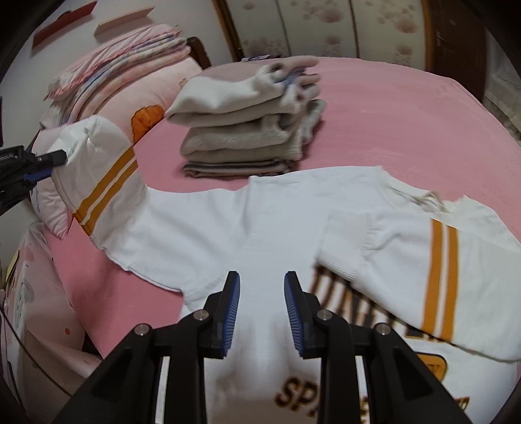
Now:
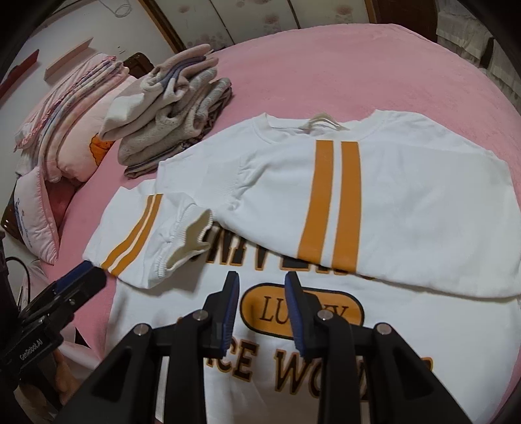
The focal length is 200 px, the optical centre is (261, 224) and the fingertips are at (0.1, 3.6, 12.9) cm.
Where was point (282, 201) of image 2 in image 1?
[408, 274]
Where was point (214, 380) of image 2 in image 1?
out of view
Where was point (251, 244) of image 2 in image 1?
[381, 310]
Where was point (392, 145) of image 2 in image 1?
[476, 238]
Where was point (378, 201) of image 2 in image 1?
[466, 288]
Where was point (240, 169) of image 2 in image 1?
[370, 229]
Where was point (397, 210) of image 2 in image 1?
[475, 296]
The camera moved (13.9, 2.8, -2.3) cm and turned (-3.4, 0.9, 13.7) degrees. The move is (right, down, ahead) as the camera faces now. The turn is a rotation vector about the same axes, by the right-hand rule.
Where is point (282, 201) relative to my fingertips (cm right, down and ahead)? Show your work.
Match in image 1: (408, 274)
Lens distortion: too large to triangulate
Depth ≈ 19.1 cm
Right of the camera = (x - centre x) · depth / focal length = (282 - 261) · 19.1 / 200 = 2.0 cm
Down from the camera = (y - centre y) · depth / focal length = (201 - 224) · 19.1 / 200 = -2.2 cm
Offset = (right, down, depth) - fingertips = (2.0, -2.2, 19.1) - (0.1, 3.6, 12.9) = (1.9, -5.8, 6.2) cm
Between the fingers? no
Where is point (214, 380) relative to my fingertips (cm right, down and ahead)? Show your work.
Match in image 1: out of view, so can't triangulate
Depth ≈ 13.3 cm
Right of the camera ≈ -4.2 cm
Down from the camera ≈ 13.8 cm
Offset = (right, down, depth) - fingertips = (-4.2, 13.8, 13.3) - (0.1, 3.6, 12.9) = (-4.3, 10.2, 0.4) cm
Between the fingers? no
